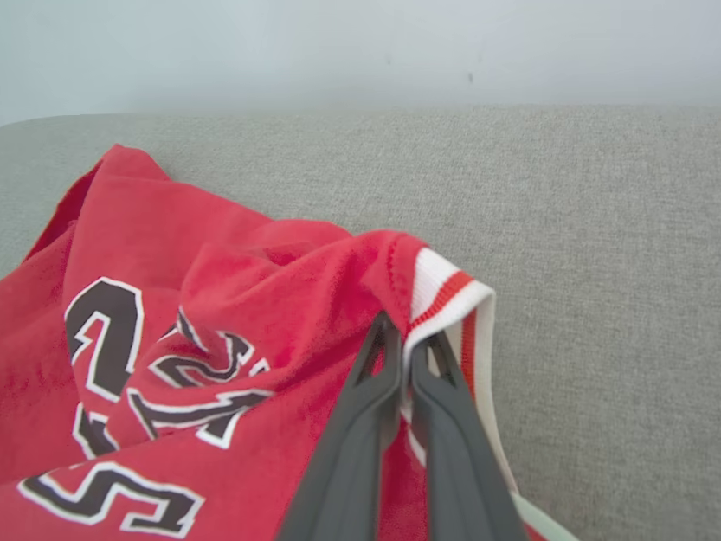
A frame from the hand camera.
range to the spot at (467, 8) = 36.8 cm
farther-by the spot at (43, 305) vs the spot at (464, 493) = 15.8 cm
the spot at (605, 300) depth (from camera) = 16.6 cm
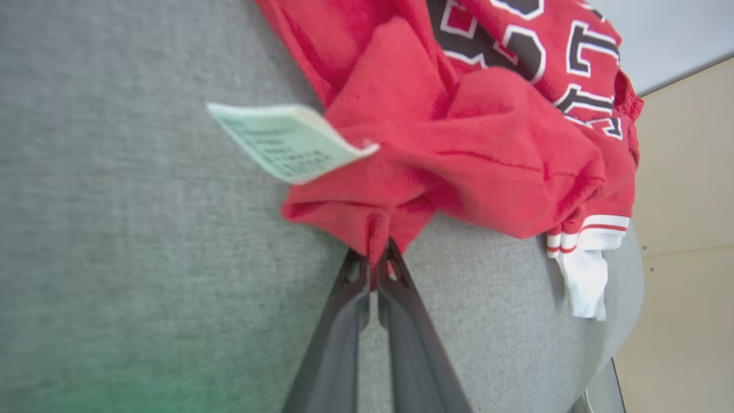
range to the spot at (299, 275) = 8.8 cm
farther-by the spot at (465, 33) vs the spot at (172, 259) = 6.0 cm
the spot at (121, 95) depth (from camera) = 6.9 cm
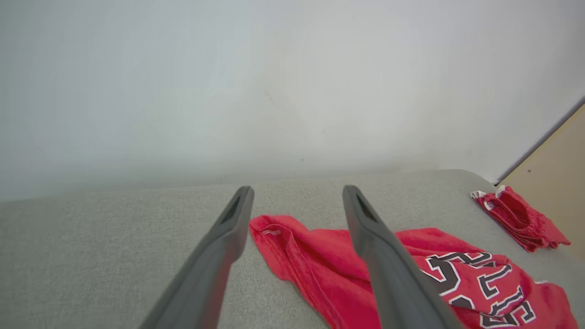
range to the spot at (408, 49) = 42.5 cm
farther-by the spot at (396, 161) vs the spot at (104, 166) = 26.1 cm
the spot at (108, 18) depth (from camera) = 26.7 cm
